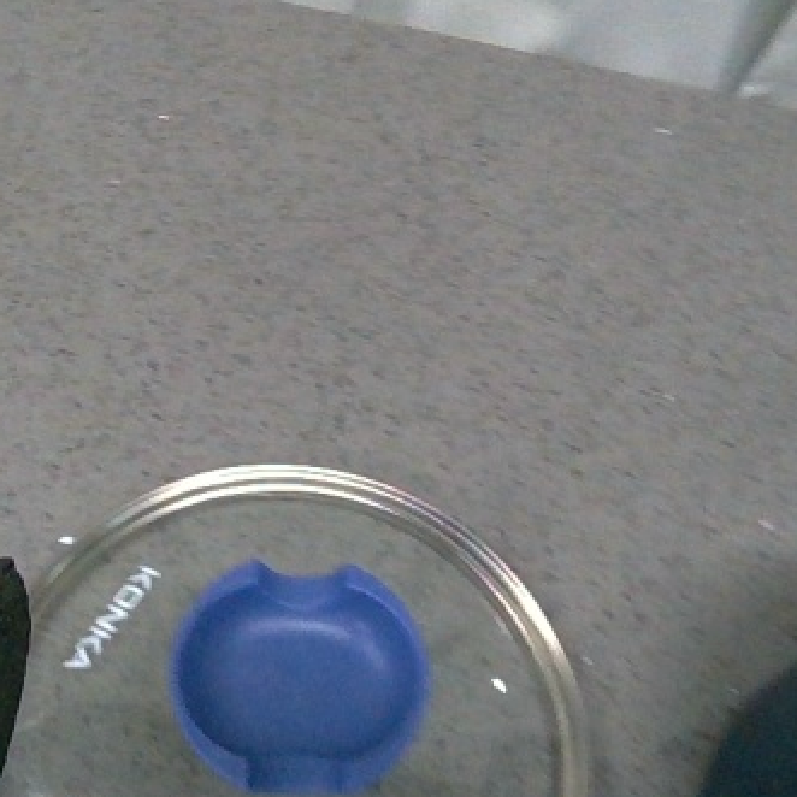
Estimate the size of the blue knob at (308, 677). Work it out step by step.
Actual span ≈ 5.9 cm
Edge pixels: (172, 677), (427, 677)
Apparent span = 427 − 172 = 255 px
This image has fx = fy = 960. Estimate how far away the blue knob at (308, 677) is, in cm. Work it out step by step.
Distance from the camera = focal length × actual span / apparent span = 960 × 5.9 / 255 = 22.2 cm
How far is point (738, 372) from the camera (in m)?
0.368
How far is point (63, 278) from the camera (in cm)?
36.1
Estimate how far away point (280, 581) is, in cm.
24.0
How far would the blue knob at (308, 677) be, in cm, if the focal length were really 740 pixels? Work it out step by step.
Distance from the camera = focal length × actual span / apparent span = 740 × 5.9 / 255 = 17.1 cm
